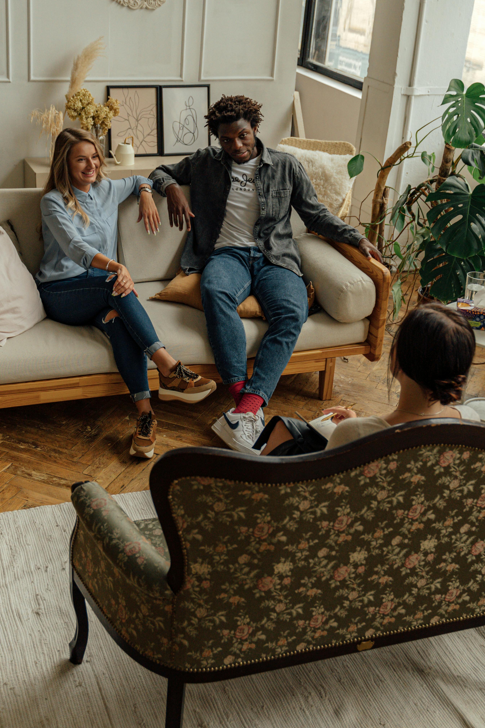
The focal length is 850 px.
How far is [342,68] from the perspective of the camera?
20.4 feet

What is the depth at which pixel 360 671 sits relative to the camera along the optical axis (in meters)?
2.38

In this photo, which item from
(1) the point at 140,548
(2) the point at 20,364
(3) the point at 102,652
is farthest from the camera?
(2) the point at 20,364

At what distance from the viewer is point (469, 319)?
3.24 m

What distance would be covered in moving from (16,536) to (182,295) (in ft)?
3.91

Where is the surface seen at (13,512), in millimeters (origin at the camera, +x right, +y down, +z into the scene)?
(-760, 488, 2848)

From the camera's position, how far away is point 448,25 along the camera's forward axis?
4696 millimetres

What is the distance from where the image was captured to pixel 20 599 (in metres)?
2.52

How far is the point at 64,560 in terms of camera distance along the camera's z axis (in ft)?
8.78

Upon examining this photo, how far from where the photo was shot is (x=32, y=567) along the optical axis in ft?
8.65

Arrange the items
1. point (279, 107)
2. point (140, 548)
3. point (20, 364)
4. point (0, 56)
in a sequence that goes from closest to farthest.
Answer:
point (140, 548) < point (20, 364) < point (0, 56) < point (279, 107)

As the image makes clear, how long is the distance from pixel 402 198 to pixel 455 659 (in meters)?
2.42

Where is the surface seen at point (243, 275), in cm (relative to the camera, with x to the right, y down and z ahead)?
(0, -36, 349)

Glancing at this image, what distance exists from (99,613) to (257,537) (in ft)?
1.89

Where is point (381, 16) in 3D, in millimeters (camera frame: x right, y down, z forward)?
(797, -1991, 4787)

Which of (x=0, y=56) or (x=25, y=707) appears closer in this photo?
(x=25, y=707)

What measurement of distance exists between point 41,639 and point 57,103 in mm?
3412

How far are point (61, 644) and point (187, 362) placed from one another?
1.24 meters

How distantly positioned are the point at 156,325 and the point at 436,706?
168 cm

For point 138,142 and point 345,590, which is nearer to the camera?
point 345,590

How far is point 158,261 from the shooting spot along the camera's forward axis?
3.67 m

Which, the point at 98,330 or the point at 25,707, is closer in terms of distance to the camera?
the point at 25,707

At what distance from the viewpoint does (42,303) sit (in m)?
3.34
